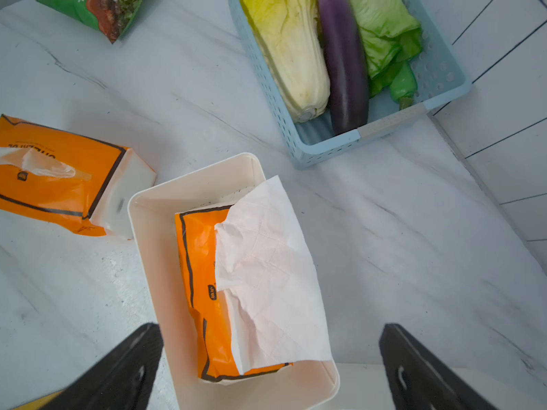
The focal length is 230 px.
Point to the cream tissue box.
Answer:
(150, 248)

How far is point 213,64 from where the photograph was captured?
358 millimetres

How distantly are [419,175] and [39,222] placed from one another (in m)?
0.524

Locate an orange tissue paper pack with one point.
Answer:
[200,277]

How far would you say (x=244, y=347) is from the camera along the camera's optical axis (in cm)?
18.8

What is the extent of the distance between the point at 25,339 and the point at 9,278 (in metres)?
0.074

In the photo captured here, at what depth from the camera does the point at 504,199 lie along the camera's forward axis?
337mm

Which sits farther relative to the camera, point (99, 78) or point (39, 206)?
point (99, 78)

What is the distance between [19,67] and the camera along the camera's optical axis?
0.345 m

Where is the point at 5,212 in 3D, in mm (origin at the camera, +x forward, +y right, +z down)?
(300, -356, 10)

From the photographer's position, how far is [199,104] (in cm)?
34.2

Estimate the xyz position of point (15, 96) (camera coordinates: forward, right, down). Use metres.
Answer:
(0.334, -0.382, -0.149)

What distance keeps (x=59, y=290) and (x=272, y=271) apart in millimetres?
284

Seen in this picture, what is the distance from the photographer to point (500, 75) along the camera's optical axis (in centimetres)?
29.1

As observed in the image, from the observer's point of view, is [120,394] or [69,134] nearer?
[120,394]

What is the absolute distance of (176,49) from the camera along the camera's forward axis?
361 mm

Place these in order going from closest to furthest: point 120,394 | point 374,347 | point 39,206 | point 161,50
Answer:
point 120,394 → point 39,206 → point 374,347 → point 161,50

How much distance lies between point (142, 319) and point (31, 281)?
150 millimetres

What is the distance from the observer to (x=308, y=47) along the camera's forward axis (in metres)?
0.260

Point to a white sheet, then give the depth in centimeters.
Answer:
[267,270], 19.7 centimeters
